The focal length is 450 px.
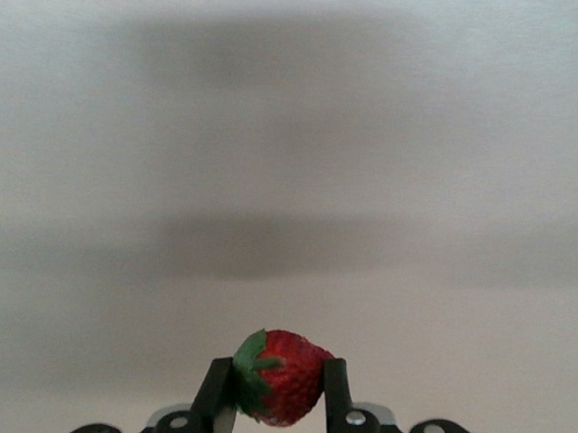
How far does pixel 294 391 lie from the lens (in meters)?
0.14

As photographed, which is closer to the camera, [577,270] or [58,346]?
[577,270]

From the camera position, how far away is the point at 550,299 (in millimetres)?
248

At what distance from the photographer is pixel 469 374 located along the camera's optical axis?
0.28m

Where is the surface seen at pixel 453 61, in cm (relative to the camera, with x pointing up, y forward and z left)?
(7.2, 20.6, -7.7)

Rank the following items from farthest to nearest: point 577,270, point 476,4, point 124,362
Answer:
point 124,362
point 577,270
point 476,4

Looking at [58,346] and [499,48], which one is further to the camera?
[58,346]

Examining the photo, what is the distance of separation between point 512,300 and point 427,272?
0.171 feet

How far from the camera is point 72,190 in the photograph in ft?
0.87

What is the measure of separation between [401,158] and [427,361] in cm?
13.4

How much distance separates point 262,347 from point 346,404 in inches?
1.44

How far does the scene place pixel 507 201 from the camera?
0.23 meters

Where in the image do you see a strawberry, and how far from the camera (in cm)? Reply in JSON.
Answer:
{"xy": [283, 384], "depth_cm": 14.3}

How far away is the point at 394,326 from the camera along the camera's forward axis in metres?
0.27

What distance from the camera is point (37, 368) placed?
0.34m

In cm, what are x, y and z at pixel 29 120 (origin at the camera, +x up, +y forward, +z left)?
(5.3, 25.2, 14.2)

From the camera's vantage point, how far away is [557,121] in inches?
8.22

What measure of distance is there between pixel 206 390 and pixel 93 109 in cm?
17.2
